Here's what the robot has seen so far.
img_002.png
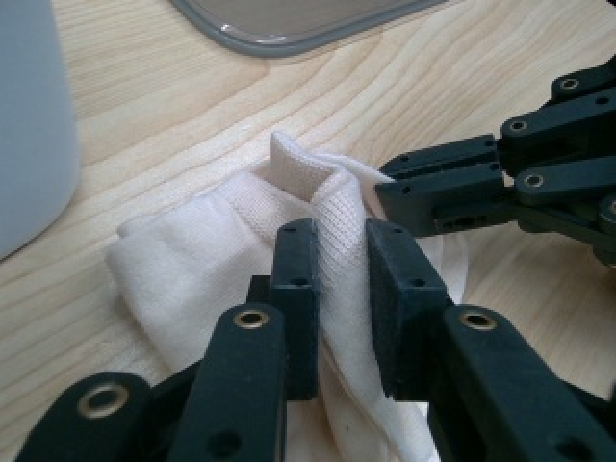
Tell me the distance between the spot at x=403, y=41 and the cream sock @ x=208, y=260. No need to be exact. approx. 0.19 m
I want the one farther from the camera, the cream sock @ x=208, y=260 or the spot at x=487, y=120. the spot at x=487, y=120
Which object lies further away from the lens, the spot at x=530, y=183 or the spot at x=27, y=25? the spot at x=530, y=183
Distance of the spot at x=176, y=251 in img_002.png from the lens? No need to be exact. approx. 0.10 m
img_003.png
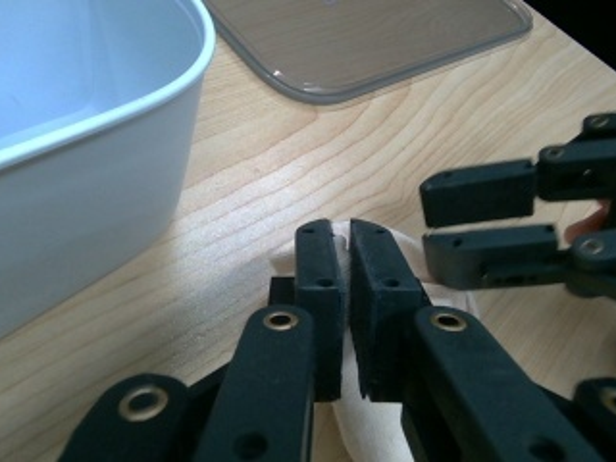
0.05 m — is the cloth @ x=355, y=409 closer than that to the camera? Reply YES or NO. NO
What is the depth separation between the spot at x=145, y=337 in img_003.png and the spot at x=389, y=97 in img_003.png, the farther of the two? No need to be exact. approx. 0.12 m
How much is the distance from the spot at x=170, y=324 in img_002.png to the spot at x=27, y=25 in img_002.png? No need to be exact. approx. 0.06 m
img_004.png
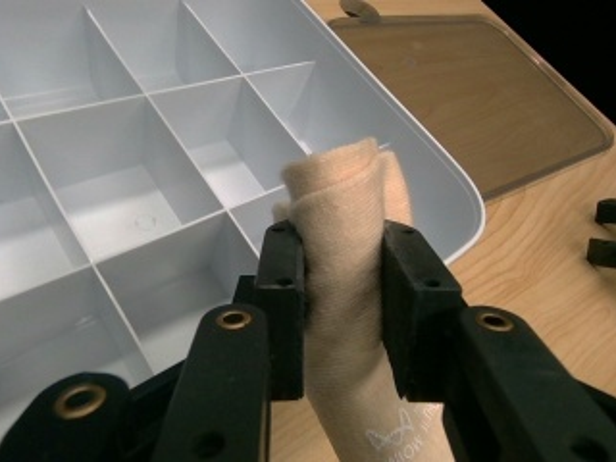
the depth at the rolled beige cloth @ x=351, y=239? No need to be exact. approx. 0.09 m
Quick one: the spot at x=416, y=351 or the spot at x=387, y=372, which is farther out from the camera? the spot at x=387, y=372
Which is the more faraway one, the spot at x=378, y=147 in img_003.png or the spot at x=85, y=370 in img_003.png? the spot at x=378, y=147 in img_003.png
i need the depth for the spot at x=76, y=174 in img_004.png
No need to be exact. approx. 0.23 m
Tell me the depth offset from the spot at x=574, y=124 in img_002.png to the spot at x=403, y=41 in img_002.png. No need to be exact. approx. 0.11 m
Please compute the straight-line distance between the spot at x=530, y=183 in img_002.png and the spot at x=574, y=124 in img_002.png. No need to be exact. approx. 0.03 m
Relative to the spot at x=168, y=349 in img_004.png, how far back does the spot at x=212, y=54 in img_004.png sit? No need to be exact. approx. 0.06 m
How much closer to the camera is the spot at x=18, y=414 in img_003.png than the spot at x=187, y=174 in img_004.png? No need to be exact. 0.09 m
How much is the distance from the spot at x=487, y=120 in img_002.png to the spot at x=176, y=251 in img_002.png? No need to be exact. approx. 0.19 m
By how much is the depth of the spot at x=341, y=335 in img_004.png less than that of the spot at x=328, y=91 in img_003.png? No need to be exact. 0.14 m
